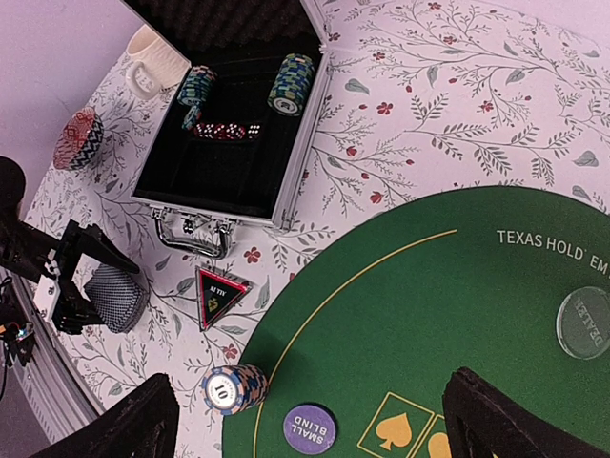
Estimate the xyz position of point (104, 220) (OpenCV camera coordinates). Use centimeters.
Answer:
(-29.1, -0.9, 40.8)

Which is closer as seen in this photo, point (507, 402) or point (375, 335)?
point (507, 402)

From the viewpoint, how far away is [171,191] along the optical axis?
1.147 feet

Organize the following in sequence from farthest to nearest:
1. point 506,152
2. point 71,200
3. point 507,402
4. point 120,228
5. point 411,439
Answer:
point 71,200 → point 120,228 → point 506,152 → point 411,439 → point 507,402

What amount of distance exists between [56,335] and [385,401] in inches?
18.80

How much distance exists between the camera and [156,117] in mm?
436

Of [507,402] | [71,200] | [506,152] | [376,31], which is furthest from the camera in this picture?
[71,200]

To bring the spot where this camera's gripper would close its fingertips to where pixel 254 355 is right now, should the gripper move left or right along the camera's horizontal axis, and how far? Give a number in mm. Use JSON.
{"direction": "left", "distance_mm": 48}

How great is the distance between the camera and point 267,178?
1.021 ft

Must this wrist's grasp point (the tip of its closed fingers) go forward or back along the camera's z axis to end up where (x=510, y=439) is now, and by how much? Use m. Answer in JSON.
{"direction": "back", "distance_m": 0.038}

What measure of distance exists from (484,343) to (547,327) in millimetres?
57

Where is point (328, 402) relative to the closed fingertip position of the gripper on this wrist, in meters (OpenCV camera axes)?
(0.017, 0.094, 0.152)

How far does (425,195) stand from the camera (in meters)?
0.275

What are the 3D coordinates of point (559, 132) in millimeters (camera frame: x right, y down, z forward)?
(251, -94, 245)

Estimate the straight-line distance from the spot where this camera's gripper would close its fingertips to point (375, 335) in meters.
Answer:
0.171

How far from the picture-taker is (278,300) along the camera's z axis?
28.8cm

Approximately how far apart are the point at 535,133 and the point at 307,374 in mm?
311

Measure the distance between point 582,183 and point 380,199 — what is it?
0.660 ft

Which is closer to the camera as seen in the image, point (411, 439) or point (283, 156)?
point (411, 439)

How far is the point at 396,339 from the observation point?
245 mm

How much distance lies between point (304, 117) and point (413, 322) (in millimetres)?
210

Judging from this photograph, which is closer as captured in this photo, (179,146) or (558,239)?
(558,239)

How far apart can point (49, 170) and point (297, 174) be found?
588 mm

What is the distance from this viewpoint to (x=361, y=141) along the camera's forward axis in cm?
31.1

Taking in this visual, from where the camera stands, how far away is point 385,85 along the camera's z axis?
323 mm

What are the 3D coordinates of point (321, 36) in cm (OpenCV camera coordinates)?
(1.6, -19.9, 30.2)

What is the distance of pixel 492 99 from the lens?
279mm
